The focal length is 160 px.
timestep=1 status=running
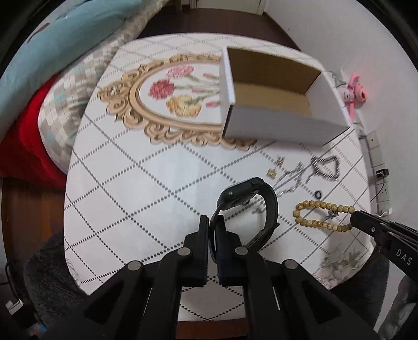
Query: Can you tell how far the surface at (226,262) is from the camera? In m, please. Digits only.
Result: 0.074
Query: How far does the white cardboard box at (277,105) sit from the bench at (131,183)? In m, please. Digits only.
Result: 0.259
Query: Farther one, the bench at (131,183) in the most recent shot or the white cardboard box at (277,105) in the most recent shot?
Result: white cardboard box
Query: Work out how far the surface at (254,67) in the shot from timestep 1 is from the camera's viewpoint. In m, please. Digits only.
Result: 0.208
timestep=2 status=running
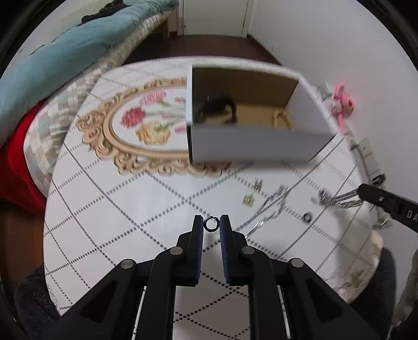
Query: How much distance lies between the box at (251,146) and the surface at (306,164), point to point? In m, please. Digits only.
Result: 0.110
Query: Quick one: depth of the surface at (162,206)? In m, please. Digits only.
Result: 0.176
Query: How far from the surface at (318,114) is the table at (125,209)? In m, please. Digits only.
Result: 0.281
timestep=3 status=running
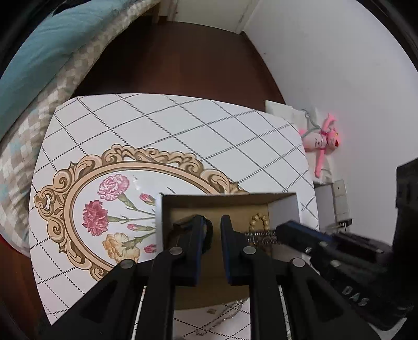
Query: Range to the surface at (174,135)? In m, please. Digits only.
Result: 0.249
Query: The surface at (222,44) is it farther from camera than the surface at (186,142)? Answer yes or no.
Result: yes
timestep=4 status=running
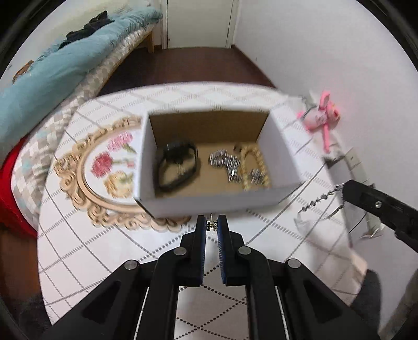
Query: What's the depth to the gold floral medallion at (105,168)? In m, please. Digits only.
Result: 0.223
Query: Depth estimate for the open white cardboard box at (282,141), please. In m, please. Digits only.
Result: 0.194
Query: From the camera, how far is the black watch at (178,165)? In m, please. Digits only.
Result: 0.235
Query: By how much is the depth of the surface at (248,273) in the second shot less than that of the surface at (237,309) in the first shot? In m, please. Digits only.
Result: 0.094
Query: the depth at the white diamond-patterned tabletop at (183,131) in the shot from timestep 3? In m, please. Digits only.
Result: 0.256
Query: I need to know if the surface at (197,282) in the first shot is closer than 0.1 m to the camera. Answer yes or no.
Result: yes
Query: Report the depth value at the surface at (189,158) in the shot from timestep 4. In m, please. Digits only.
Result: 0.242
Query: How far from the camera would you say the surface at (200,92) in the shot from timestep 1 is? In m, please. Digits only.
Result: 0.233
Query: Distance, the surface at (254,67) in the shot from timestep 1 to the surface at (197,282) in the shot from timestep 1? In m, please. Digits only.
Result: 0.281
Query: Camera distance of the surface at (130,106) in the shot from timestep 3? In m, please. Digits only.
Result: 0.240
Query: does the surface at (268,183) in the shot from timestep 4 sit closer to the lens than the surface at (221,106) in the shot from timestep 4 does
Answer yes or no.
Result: yes
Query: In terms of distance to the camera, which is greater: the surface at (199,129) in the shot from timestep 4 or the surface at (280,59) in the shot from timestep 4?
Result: surface at (280,59) in the shot from timestep 4
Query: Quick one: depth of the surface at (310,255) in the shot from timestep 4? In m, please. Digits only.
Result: 0.187
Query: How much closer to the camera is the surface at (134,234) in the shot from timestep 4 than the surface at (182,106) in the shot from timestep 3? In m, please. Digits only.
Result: 0.086
